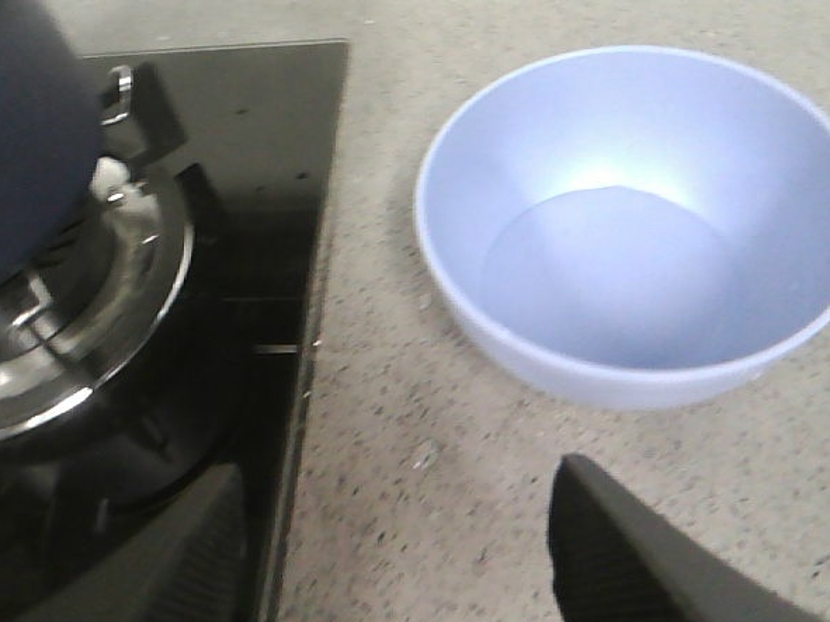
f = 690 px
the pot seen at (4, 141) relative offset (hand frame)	left by 0.128 m, up by 0.047 m, forward by 0.135 m
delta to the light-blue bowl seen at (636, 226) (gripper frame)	right by 0.105 m, up by 0.004 m, forward by 0.199 m
